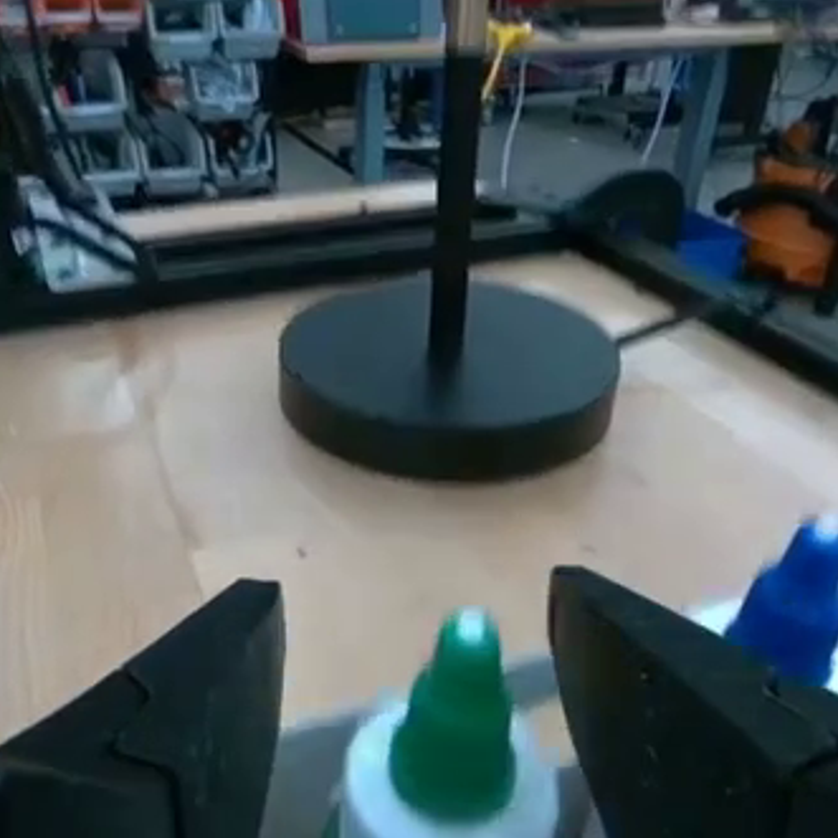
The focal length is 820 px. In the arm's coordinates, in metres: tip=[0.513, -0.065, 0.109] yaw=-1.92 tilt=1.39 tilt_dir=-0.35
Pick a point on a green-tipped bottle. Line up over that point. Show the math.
Green-tipped bottle: pixel (462, 720)
Spot straight below the gripper: below the picture
Error right in the picture ≈ 0.003 m
Error up in the picture ≈ -0.021 m (as if seen from straight overhead; perspective puts the point's pixel above the landing spot)
Picture right, in the arm's axes = (cos(yaw), sin(yaw)) = (cos(-1.92), sin(-1.92)) = (-0.342, -0.940)
Picture up, in the arm's axes = (-sin(yaw), cos(yaw)) = (0.940, -0.342)
Move = error right × picture right + error up × picture up = 0.003 × (-0.342, -0.940) + (-0.021) × (0.940, -0.342) = (-0.021, 0.004) m
New position = tip + move = (0.513, -0.065) + (-0.021, 0.004) = (0.492, -0.061) m
Distance to move = √((-0.021)² + 0.004²) = 0.021 m
Lined up to begin with (within 0.02 m)? 0.021 ≥ 0.02, so no
